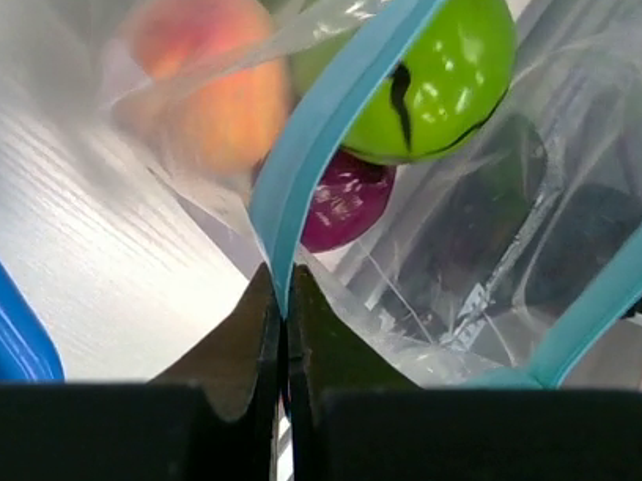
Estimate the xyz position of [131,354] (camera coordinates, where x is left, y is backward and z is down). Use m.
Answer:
(0.112, -0.364, 0.067)

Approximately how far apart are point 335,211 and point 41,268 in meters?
0.168

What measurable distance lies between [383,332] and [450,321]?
0.207ft

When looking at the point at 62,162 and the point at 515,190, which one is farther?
the point at 515,190

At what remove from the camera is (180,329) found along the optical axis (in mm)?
379

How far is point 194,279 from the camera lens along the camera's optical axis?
37.7cm

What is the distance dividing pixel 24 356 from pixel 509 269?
35.8cm

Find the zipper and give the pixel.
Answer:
[320,112]

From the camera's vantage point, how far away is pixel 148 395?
3.3cm

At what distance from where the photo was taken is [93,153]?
1.058 ft

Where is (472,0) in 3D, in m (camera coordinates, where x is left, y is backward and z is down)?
(-0.048, -0.190, -0.076)

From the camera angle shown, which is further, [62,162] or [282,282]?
[62,162]

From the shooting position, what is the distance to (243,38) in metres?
0.227

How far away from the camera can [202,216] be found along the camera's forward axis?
1.209 feet

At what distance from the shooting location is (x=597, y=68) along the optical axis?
557mm

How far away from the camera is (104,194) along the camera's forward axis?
33.1 centimetres

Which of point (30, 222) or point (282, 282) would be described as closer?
point (282, 282)

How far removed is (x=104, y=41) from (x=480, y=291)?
33.1cm
